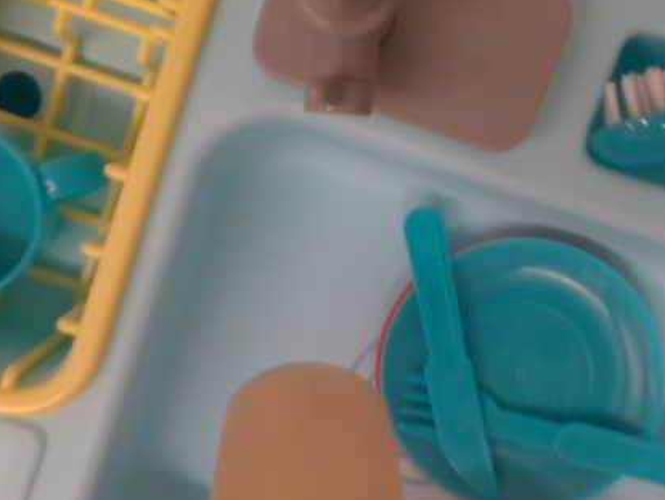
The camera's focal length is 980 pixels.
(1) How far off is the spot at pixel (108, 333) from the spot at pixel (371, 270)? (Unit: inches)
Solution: Close to 4.1 in.
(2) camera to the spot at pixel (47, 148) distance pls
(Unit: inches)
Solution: The camera is 14.1 in from the spot at pixel (47, 148).
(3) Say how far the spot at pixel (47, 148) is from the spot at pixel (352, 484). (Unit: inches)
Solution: ~10.0 in
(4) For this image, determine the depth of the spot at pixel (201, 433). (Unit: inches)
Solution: Roughly 14.6 in from the viewpoint.
